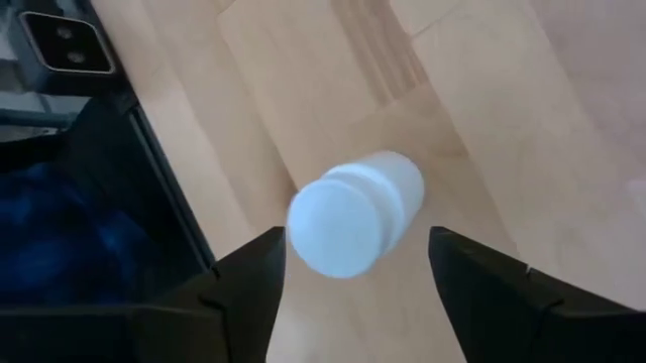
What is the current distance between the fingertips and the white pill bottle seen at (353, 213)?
About 1.1 cm.
